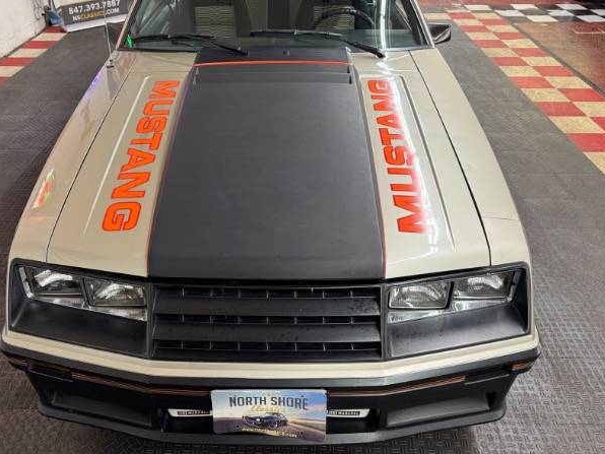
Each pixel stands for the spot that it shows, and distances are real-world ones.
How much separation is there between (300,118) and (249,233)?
0.62 meters

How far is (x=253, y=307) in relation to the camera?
1519mm

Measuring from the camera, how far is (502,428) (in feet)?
6.93

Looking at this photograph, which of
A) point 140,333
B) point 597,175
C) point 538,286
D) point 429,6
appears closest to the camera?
point 140,333

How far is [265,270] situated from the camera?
58.7 inches

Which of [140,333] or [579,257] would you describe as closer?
[140,333]

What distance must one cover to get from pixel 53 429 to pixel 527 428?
1754 millimetres

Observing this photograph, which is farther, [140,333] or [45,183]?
[45,183]

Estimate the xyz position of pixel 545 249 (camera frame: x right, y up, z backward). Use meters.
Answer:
(1.30, -0.12, -3.05)

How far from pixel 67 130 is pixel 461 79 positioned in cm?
400

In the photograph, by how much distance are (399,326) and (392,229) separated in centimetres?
28

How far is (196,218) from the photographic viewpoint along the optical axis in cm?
160

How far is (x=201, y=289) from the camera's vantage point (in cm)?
153

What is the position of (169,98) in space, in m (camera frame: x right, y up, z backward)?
(-0.53, 0.51, -2.15)

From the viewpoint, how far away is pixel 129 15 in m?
2.66

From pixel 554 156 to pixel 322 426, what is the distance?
123 inches

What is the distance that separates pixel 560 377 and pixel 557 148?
2247 millimetres

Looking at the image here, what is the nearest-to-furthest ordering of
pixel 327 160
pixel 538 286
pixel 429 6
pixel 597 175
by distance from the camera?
1. pixel 327 160
2. pixel 538 286
3. pixel 597 175
4. pixel 429 6

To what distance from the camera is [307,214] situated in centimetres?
162

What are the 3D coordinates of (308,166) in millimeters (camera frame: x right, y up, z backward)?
(17, 199, -1802)

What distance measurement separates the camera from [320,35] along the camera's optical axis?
250cm

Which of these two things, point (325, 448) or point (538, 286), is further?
point (538, 286)

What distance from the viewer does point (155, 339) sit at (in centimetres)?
151
